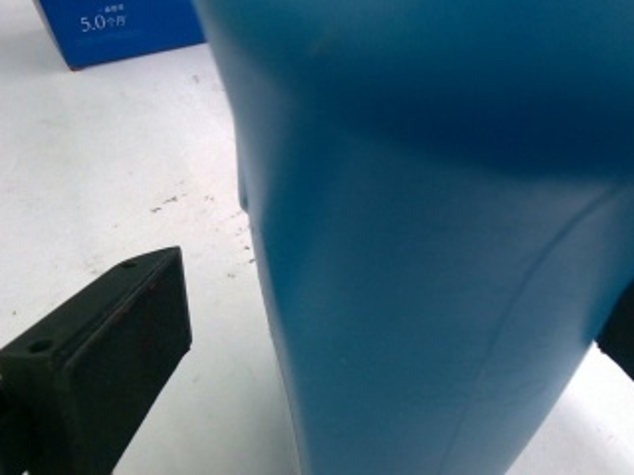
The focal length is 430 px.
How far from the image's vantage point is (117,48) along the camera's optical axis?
357 mm

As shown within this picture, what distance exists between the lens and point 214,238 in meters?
0.227

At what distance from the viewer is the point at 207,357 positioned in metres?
0.181

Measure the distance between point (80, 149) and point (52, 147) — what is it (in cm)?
1.7

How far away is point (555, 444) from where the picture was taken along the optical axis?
0.154 m

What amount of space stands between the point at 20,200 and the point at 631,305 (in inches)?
11.14

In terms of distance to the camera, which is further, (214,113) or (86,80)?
(86,80)

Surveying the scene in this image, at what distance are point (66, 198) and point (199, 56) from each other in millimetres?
186

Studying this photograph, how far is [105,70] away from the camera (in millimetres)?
355

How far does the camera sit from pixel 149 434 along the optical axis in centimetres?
16.0

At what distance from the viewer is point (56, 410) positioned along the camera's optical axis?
59 mm

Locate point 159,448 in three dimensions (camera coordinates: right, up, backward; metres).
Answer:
(-0.055, -0.075, -0.157)

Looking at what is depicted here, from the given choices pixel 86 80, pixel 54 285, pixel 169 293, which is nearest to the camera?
pixel 169 293

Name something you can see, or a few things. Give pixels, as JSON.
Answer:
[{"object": "bottle", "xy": [448, 246]}]

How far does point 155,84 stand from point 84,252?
17.3 cm

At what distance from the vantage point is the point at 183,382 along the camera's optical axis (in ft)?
0.570

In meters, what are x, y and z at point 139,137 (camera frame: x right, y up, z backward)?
(-0.115, 0.065, -0.291)

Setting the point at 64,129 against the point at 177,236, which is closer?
the point at 177,236
